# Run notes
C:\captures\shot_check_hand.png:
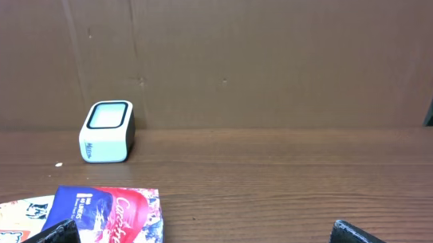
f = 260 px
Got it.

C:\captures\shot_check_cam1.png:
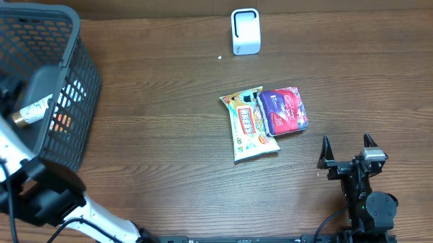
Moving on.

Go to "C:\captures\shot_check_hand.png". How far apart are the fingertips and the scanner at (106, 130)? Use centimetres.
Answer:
44.1 cm.
